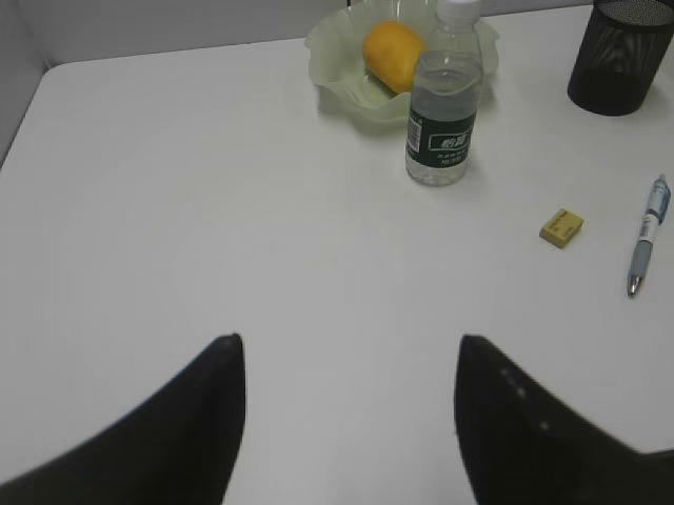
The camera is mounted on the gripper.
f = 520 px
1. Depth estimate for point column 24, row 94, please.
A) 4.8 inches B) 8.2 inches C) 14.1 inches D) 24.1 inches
D
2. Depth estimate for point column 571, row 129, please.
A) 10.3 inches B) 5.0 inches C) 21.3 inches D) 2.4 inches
C
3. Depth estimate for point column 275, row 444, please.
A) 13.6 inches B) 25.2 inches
A
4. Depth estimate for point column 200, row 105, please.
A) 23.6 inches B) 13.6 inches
A
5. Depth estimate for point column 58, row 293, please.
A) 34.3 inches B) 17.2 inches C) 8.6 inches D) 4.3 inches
B
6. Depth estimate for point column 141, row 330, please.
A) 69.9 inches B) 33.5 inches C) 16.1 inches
C
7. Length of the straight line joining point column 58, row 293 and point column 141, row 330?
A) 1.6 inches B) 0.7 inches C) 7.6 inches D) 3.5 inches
D
